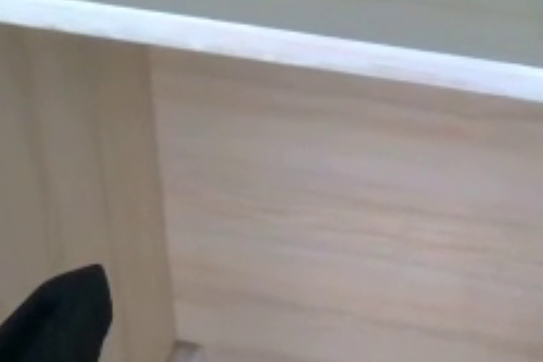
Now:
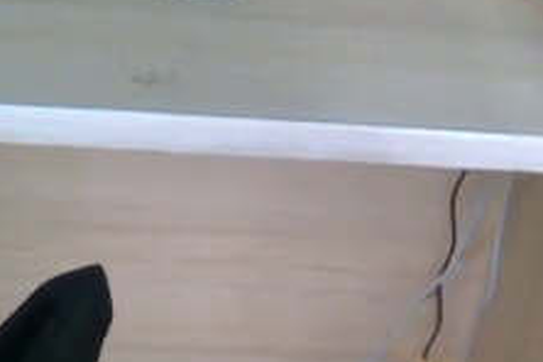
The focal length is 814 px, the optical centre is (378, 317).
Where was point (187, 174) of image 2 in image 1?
[445, 162]
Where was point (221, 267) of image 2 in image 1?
[457, 253]
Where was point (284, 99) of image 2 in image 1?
out of view
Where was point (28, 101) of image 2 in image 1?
[476, 56]
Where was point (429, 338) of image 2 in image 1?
out of view
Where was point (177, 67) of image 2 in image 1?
out of view
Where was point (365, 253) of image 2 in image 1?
out of view
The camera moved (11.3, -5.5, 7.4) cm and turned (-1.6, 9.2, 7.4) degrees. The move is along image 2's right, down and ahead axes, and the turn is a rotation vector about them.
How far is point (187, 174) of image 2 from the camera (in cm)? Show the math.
Same point in image 1: (445, 162)
Lens distortion: small
Without the rotation = (445, 162) rotated by (1.6, -9.2, -7.4) degrees = (292, 139)
Parallax in x = 292 − 187 = 105 px
Pixels from centre = 292 − 378 = -86 px
Depth = (focal length × move right − pixels from centre × move ahead) ÷ parallax = (814 × 11.3 − (-86) × 7.4) ÷ 105 = (9198.2 − (-636.4)) ÷ 105 = 9834.6 ÷ 105 = 93.7 cm
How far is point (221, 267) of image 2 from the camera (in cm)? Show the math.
Same point in image 1: (457, 253)
Lens distortion: small
Without the rotation = (457, 253) rotated by (1.6, -9.2, -7.4) degrees = (316, 229)
Parallax in x = 316 − 221 = 95 px
Pixels from centre = 316 − 378 = -62 px
Depth = (focal length × move right − pixels from centre × move ahead) ÷ parallax = (814 × 11.3 − (-62) × 7.4) ÷ 95 = (9198.2 − (-458.8)) ÷ 95 = 9657 ÷ 95 = 101.7 cm
